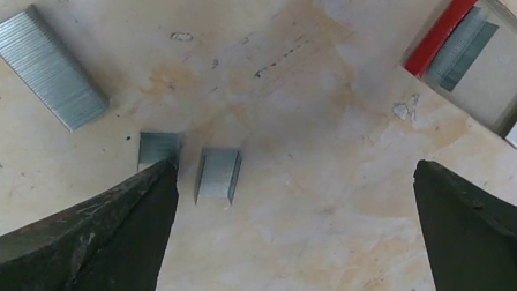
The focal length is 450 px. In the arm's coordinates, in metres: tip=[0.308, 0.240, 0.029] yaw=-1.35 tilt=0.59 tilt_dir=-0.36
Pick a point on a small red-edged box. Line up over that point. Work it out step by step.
Small red-edged box: pixel (477, 57)
Where the gripper would land: (283, 147)
Gap right in the picture ≈ 0.071 m
Gap up in the picture ≈ 0.030 m
Picture right, in the arm's axes = (cos(yaw), sin(yaw)) = (cos(-1.35), sin(-1.35)) = (0.219, -0.976)
Picture up, in the arm's axes = (-sin(yaw), cos(yaw)) = (0.976, 0.219)
Move = gap right * picture right + gap up * picture up = 0.071 * (0.219, -0.976) + 0.030 * (0.976, 0.219) = (0.045, -0.063) m
New position = tip + move = (0.308, 0.240) + (0.045, -0.063) = (0.353, 0.177) m
Length of the move = sqrt(0.045^2 + (-0.063)^2) = 0.077 m
Lined up to begin with (within 0.02 m)? 0.077 >= 0.02, so no
